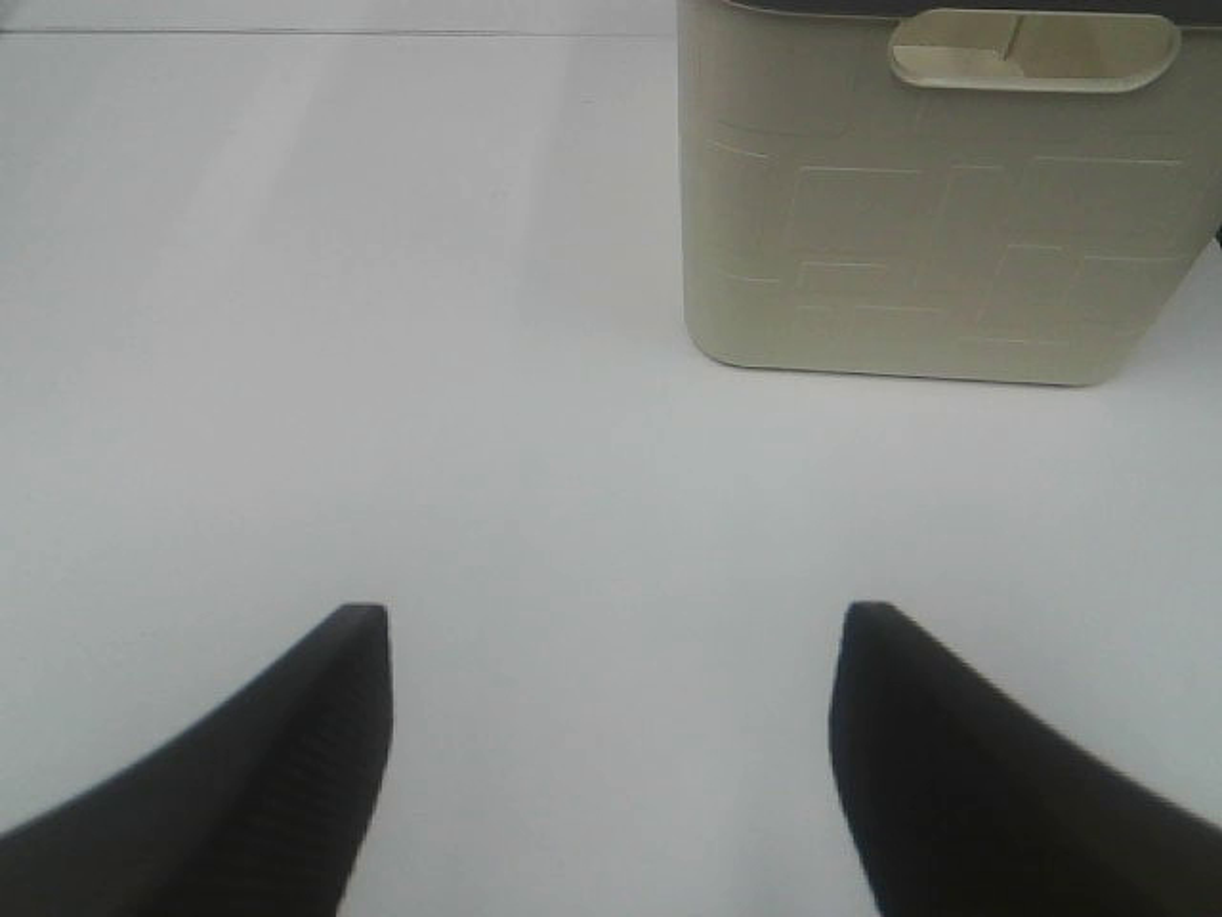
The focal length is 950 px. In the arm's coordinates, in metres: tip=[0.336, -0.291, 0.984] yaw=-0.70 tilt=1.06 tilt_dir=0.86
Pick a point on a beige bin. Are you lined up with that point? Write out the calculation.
Beige bin: at (896, 232)
Going straight down, the gripper lands: below the picture
Offset right in the picture ~ 0.125 m
Offset up in the picture ~ 0.255 m
Picture right, in the arm's axes = (cos(yaw), sin(yaw)) = (cos(-0.70), sin(-0.70)) = (0.765, -0.644)
Picture up, in the arm's axes = (-sin(yaw), cos(yaw)) = (0.644, 0.765)
Move = offset right * picture right + offset up * picture up = 0.125 * (0.765, -0.644) + 0.255 * (0.644, 0.765) = (0.260, 0.115) m
Goal = tip + move = (0.336, -0.291) + (0.260, 0.115) = (0.596, -0.176) m
Distance to move = sqrt(0.260**2 + 0.115**2) = 0.284 m
Lined up (within 0.02 m)? 0.284 >= 0.02, so no
